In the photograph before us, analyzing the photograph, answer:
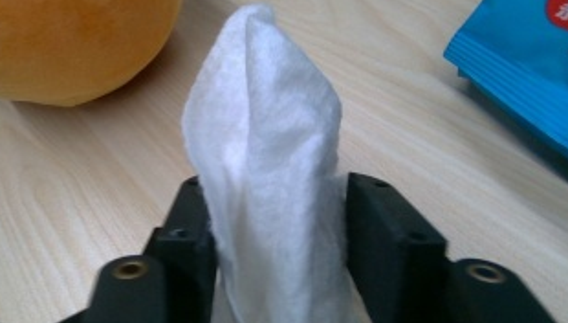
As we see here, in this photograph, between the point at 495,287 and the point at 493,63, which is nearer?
the point at 495,287

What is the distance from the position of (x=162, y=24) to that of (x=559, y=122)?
15.3 cm

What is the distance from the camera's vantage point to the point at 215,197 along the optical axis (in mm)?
81

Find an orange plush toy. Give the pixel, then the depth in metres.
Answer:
[28,17], 0.128 metres

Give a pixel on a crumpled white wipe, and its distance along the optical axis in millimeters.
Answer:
[268,166], 77 millimeters

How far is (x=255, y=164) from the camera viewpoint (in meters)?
0.08

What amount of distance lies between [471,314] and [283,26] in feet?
0.59

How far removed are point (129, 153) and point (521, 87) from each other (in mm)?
158

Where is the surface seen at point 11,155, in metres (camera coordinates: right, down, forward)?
(-0.135, -0.003, 0.185)

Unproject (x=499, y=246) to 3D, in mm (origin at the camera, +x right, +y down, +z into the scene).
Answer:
(72, 29, 141)

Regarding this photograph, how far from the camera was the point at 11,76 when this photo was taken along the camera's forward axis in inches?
5.62

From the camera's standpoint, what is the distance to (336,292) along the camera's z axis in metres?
0.08

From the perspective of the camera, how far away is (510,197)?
0.15 m

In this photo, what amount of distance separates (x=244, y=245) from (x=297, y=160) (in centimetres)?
1.9

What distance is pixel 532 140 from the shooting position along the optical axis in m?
0.16

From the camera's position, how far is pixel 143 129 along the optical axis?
0.608 feet

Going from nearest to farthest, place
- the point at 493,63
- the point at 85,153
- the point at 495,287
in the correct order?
1. the point at 495,287
2. the point at 493,63
3. the point at 85,153

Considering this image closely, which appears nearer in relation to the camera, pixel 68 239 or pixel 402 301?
pixel 402 301

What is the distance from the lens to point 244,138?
79mm
